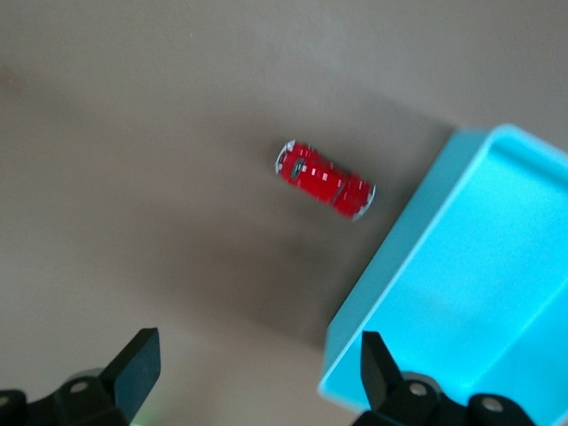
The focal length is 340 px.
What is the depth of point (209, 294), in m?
0.47
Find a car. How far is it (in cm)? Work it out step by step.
Position in the image: (300, 164)
Edge pixels: (279, 152), (368, 207)
Size in pixels = √((368 − 279)² + (207 − 152)²) = 105 px
Actual size ≈ 12.0 cm
Distance from the camera = focal length × actual size / size in pixels = 340 × 12.0 / 105 = 38.9 cm
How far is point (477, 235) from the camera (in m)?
0.41
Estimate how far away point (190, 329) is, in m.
0.50
